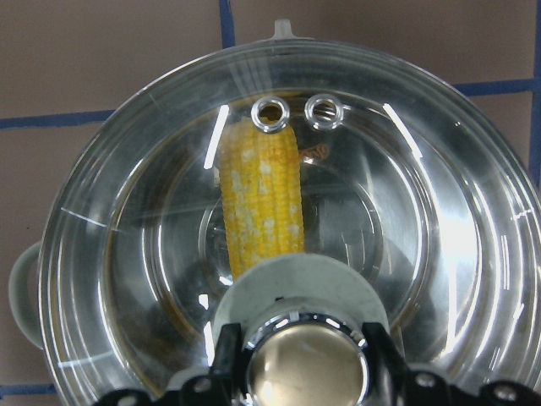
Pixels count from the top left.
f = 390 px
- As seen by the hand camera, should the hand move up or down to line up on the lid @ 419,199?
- Up
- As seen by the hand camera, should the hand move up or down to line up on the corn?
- Up
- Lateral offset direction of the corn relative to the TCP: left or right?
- Left
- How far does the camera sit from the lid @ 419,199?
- Around 249 mm
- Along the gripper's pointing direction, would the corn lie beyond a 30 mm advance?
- Yes
